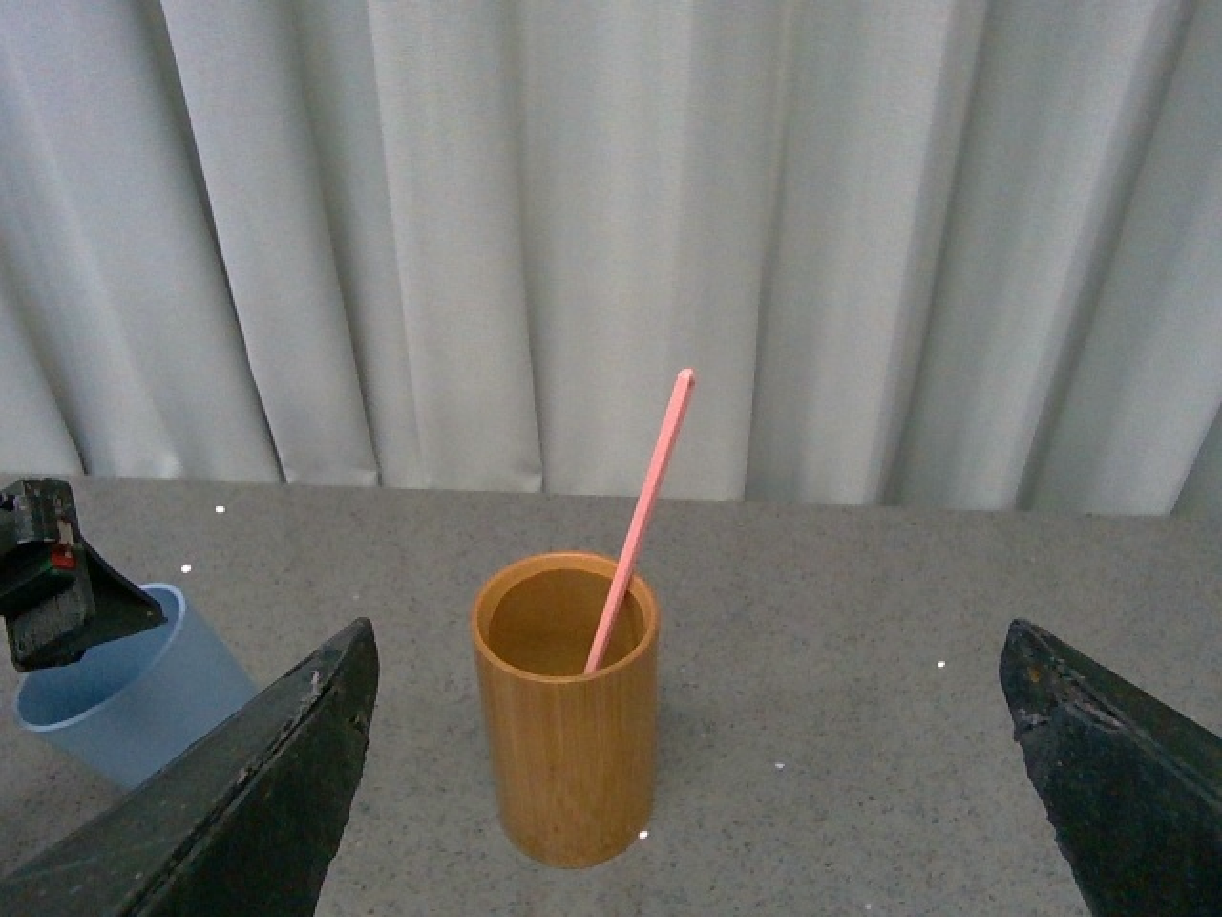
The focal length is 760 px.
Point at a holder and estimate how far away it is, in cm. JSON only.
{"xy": [564, 763], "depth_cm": 32.0}
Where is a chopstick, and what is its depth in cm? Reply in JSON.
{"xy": [638, 518], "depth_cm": 33.8}
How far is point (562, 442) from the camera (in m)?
0.636
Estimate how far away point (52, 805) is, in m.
0.394
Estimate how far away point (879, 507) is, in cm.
62.4
